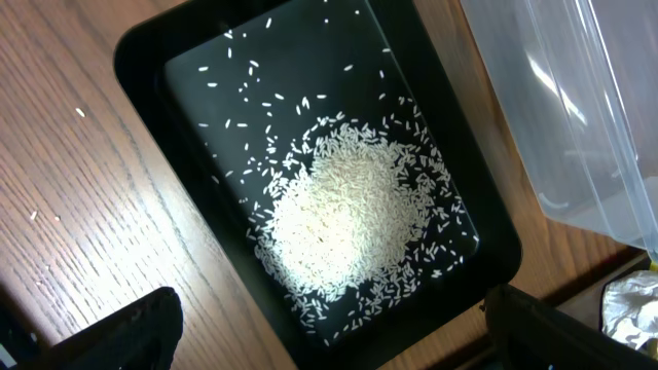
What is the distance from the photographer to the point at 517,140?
0.917 feet

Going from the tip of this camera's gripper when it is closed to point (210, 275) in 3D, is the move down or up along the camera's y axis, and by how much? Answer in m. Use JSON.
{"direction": "down", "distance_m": 0.034}

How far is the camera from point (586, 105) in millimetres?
202

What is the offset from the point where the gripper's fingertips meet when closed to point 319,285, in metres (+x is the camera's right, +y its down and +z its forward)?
(-0.009, 0.044, 0.166)

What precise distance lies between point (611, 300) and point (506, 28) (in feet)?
0.866

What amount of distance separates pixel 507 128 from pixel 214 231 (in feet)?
0.819

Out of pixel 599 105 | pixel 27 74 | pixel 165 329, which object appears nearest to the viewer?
pixel 165 329

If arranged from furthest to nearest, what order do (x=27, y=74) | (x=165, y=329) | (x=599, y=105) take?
(x=27, y=74) > (x=599, y=105) > (x=165, y=329)

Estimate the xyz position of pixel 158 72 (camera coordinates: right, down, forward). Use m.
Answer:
(-0.117, -0.077, 0.224)

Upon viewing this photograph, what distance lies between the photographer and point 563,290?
12.26 inches

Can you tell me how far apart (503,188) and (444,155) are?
67mm

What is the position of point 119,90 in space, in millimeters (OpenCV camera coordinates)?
(-144, -64, 225)

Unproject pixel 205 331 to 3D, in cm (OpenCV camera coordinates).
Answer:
(-9.6, 11.1, 25.3)

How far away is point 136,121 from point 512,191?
30.4 cm

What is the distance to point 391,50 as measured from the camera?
0.833 ft

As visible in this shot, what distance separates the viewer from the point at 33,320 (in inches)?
9.08

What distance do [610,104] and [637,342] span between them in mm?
232

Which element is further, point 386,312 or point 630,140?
point 386,312

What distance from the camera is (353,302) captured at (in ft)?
0.879

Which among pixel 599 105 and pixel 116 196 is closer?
pixel 599 105

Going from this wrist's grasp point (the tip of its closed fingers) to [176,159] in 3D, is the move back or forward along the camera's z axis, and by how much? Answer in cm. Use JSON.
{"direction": "forward", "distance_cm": 12.4}

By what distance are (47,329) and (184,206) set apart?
128 millimetres

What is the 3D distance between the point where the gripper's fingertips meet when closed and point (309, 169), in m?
0.163

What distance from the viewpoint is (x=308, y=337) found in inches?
10.39

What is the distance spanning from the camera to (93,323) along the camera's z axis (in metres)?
0.238

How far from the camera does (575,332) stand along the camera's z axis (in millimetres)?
65

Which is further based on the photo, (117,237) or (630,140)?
(117,237)
